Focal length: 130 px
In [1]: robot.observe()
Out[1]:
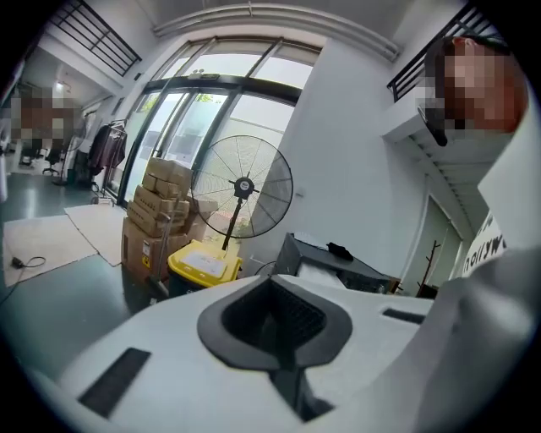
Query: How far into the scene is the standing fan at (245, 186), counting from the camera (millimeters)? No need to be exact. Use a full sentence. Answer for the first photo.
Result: The photo places the standing fan at (245, 186) at a depth of 865 millimeters.
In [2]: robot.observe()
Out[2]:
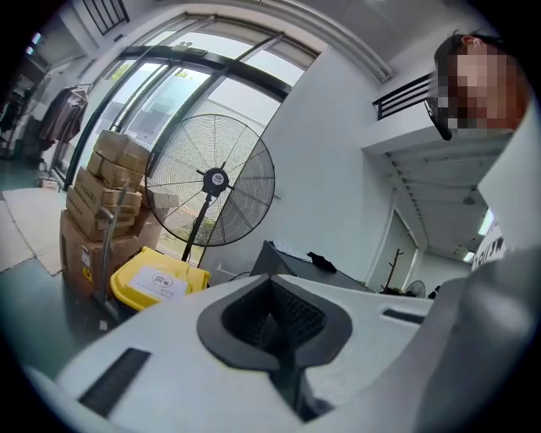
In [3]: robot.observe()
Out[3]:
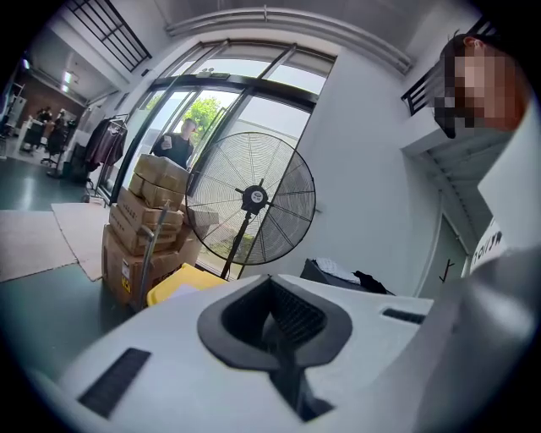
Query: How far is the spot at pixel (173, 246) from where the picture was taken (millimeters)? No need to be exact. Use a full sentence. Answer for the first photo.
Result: The photo places the spot at pixel (173, 246) at a depth of 900 millimeters.
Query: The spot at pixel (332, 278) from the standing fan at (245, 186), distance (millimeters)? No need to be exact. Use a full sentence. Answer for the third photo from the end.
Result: The distance of the spot at pixel (332, 278) from the standing fan at (245, 186) is about 748 millimeters.
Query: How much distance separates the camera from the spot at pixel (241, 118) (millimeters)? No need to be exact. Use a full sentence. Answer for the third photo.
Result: The estimated depth of the spot at pixel (241, 118) from the camera is 1421 millimeters.
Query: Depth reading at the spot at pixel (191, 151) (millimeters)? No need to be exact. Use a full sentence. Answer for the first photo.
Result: The distance between the lens and the spot at pixel (191, 151) is 1536 millimeters.
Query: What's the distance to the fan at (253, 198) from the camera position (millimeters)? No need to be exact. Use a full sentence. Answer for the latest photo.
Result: The fan at (253, 198) appears at a camera distance of 653 millimeters.
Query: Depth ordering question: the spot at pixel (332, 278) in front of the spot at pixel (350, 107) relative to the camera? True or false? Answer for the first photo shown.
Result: true
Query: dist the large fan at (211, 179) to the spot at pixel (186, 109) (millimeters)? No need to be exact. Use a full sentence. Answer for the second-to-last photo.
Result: The distance of the large fan at (211, 179) from the spot at pixel (186, 109) is about 1312 millimeters.
